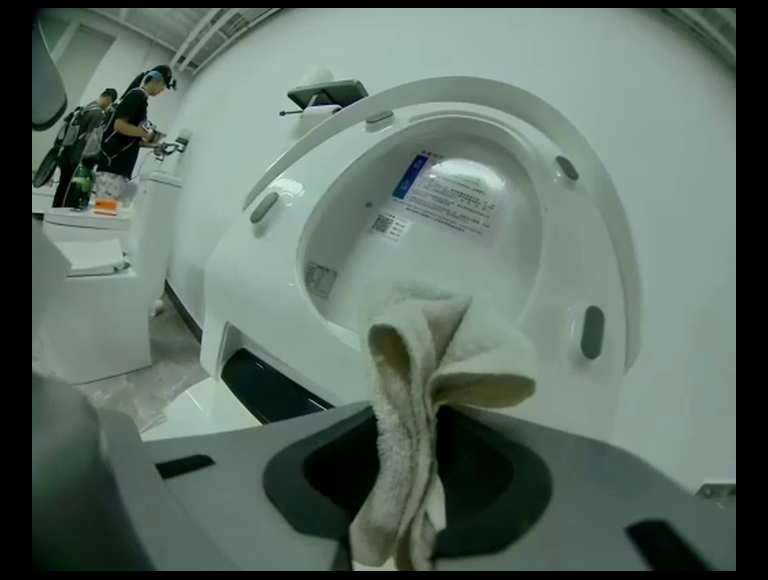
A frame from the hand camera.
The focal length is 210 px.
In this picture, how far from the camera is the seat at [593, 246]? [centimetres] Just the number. 13
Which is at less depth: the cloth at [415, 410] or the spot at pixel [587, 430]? cloth at [415, 410]
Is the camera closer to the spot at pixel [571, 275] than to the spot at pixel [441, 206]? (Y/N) Y.
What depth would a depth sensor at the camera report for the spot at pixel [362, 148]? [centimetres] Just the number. 21
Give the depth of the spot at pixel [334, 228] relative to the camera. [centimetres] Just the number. 27
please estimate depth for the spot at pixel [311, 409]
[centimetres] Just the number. 17
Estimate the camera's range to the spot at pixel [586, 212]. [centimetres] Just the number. 14
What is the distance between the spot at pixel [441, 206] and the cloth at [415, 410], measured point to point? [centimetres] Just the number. 23
